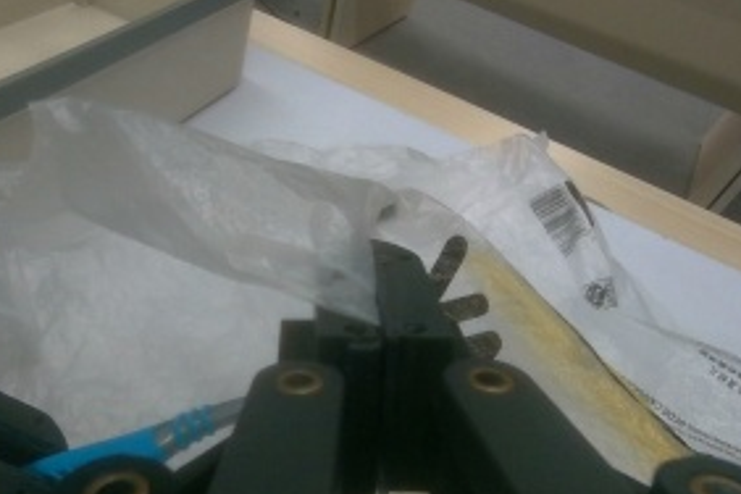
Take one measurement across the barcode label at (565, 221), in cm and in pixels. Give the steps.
True size ~ 3.0 cm
Edge pixels: (546, 193), (577, 239)
Size in pixels = sqrt((577 - 546)**2 + (239 - 193)**2) = 55 px
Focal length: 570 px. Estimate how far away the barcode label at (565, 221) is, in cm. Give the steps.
Distance from the camera = focal length * true size / size in pixels = 570 * 3.0 / 55 = 31.1 cm
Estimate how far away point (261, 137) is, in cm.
39.4
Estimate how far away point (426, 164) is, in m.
0.34
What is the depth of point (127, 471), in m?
0.06
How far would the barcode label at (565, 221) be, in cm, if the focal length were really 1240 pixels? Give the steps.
Distance from the camera = focal length * true size / size in pixels = 1240 * 3.0 / 55 = 67.6 cm
